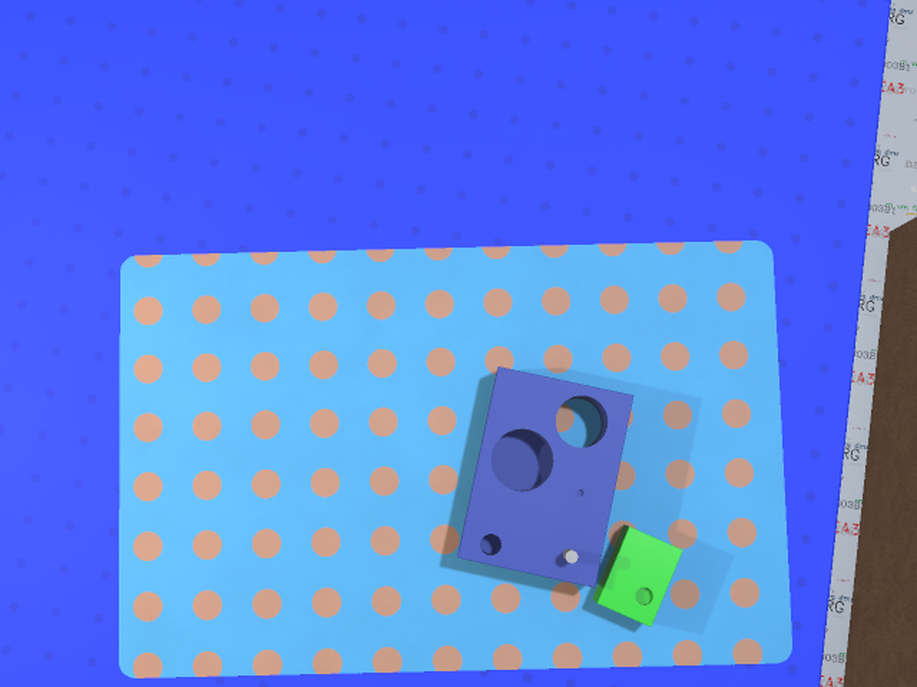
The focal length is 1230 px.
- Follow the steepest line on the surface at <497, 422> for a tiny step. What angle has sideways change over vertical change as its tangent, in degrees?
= 90
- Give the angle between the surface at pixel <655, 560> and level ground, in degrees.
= 0
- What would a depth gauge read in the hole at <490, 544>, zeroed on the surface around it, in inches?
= 1
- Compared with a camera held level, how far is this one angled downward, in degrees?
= 84
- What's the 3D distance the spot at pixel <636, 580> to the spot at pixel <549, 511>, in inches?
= 3
